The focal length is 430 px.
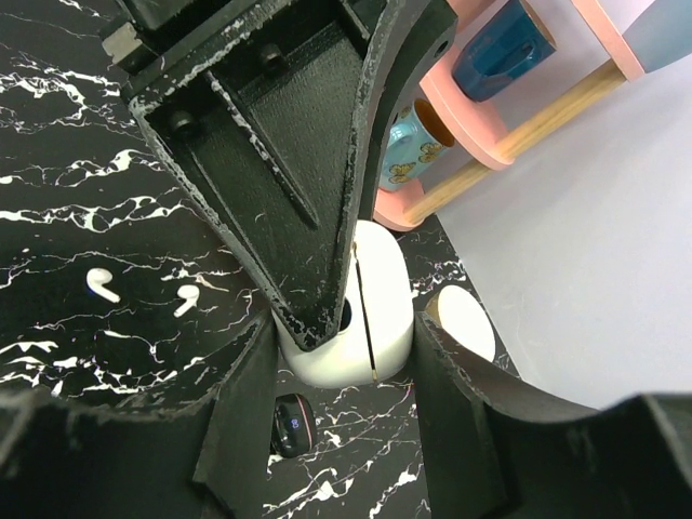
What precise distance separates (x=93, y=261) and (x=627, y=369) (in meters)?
0.684

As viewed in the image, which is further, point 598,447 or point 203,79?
point 203,79

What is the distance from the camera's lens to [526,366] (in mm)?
707

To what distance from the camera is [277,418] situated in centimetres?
37.2

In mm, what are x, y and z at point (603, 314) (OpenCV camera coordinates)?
(373, 74, 618)

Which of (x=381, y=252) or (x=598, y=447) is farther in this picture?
(x=381, y=252)

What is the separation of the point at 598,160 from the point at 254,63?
0.621 meters

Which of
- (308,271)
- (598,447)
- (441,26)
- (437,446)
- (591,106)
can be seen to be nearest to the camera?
(598,447)

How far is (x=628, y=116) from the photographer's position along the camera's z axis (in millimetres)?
565

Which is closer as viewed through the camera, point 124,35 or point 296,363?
point 124,35

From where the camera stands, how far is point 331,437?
418mm

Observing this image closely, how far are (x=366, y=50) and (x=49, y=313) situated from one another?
0.315 m

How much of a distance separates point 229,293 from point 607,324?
0.539 meters

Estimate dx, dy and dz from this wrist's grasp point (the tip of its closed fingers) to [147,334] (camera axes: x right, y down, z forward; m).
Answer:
(-0.166, 0.039, 0.199)

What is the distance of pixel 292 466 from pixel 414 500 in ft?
0.511

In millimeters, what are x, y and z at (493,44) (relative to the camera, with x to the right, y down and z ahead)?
(173, -265, 507)

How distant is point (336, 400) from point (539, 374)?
41.3 cm

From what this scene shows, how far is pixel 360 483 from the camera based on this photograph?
415 millimetres

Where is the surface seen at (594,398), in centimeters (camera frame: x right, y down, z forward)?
(37.4, 20.6, 64.3)

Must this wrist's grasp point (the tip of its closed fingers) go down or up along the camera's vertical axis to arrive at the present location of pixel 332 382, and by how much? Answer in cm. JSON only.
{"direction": "down", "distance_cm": 1.8}

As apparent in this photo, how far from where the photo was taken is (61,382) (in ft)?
0.967

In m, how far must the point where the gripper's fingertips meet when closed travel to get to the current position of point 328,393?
0.313

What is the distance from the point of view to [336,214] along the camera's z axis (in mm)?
118

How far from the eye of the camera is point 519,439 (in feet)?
0.162

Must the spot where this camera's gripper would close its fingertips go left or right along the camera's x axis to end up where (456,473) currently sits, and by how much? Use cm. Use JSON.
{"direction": "right", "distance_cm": 2.2}

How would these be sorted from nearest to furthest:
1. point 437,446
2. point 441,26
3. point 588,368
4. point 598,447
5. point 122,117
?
point 598,447 < point 437,446 < point 441,26 < point 122,117 < point 588,368

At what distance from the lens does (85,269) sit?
13.39 inches
